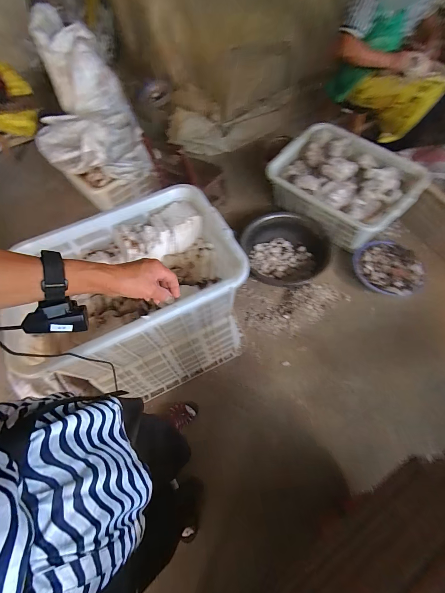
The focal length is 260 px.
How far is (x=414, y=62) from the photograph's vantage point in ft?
4.12

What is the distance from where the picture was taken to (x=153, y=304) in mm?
801

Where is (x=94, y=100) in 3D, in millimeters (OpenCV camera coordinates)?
(-784, -1205, 1624)

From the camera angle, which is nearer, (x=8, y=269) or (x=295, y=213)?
(x=8, y=269)

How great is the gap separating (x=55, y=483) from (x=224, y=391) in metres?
0.86

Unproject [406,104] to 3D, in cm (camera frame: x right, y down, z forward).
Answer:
(93.3, -97.8, 134.5)

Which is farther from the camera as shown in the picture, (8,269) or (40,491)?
(8,269)

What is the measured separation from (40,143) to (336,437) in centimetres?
204.7

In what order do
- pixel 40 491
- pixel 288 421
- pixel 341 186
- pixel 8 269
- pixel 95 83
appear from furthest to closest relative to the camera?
pixel 95 83 → pixel 341 186 → pixel 288 421 → pixel 8 269 → pixel 40 491

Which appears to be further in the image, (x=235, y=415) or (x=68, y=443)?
(x=235, y=415)

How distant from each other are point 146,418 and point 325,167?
1243 millimetres

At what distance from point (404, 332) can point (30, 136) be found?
8.417 ft

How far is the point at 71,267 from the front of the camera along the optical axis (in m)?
0.34

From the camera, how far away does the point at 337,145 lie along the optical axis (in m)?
1.29

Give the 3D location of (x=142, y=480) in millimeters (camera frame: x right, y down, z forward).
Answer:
(-110, 254, 367)

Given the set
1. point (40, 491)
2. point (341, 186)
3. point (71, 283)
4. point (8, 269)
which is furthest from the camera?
point (341, 186)

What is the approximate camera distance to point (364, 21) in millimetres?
1189

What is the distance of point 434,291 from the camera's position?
4.073 feet

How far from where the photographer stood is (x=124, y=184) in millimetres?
1392

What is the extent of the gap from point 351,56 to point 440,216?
923mm

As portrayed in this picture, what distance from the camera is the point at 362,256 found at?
4.180 feet

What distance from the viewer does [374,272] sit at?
3.991ft

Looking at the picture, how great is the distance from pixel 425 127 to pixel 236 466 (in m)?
1.99
